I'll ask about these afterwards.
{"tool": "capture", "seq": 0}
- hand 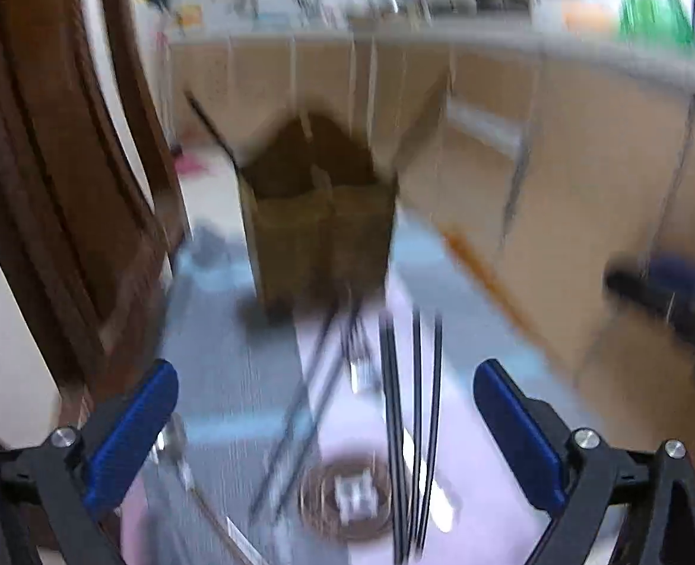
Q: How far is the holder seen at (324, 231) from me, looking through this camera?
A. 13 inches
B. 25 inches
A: A.
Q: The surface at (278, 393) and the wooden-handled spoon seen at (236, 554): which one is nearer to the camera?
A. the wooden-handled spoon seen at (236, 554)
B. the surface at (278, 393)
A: A.
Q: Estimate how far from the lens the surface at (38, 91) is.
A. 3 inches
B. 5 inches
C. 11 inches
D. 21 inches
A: B.
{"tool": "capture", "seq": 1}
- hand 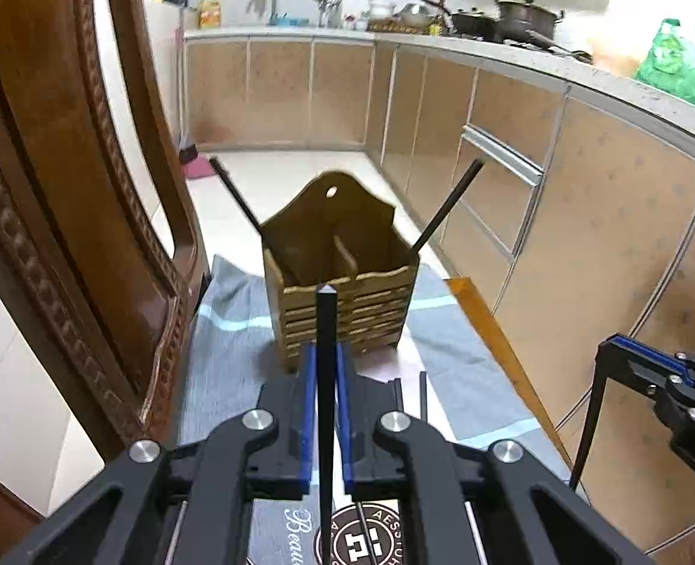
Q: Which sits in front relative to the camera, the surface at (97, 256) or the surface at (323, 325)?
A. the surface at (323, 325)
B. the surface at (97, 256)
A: A.
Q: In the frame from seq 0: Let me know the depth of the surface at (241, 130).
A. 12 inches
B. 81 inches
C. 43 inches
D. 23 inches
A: B.
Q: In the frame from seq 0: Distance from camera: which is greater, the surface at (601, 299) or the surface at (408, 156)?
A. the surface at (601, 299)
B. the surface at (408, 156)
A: B.
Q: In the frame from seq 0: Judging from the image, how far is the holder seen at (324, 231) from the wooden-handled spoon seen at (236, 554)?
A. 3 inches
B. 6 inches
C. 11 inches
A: C.
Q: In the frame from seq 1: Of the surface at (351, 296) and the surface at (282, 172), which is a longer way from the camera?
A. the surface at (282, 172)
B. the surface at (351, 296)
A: A.
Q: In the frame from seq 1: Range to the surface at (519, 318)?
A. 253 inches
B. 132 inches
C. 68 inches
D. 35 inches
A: D.
